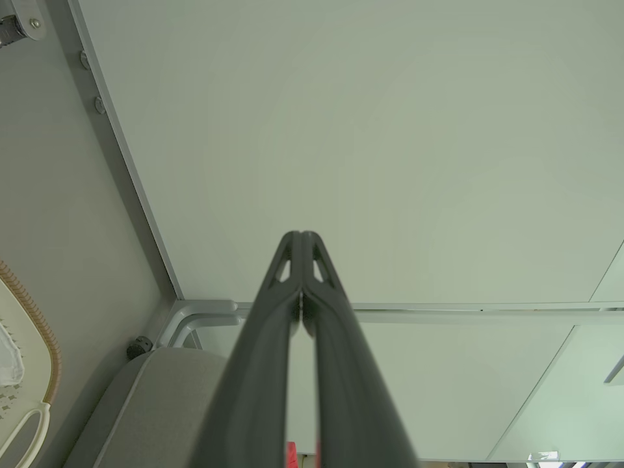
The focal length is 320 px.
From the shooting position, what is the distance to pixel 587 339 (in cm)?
93.8

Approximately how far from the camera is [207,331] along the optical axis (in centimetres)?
101.7

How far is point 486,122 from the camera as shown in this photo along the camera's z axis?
0.601 m

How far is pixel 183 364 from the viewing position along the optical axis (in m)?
0.684

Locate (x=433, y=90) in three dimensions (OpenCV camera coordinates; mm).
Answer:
(220, -261, 573)

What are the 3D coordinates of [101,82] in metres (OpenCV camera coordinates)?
(-0.415, -0.300, 0.580)

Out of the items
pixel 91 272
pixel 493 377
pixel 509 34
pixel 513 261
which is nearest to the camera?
pixel 509 34

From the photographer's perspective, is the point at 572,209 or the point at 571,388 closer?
the point at 572,209

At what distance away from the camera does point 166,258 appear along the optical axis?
32.94 inches

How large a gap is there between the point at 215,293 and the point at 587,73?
3.134 ft

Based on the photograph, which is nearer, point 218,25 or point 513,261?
point 218,25

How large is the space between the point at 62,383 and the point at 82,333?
0.099 m

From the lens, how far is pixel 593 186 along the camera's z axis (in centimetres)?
66.4

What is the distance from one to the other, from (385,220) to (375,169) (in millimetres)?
133

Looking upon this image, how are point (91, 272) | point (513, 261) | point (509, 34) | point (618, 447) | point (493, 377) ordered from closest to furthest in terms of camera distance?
point (509, 34), point (91, 272), point (513, 261), point (493, 377), point (618, 447)

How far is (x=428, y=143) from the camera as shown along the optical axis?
2.076ft

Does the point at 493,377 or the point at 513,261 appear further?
the point at 493,377

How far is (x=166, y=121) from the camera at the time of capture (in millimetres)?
624

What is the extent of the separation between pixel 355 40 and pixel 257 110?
21.7 centimetres

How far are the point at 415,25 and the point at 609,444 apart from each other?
5.904 feet

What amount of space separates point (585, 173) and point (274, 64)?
2.142 ft

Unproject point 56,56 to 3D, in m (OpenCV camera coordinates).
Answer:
(-0.489, -0.341, 0.549)

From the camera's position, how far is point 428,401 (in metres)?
1.165
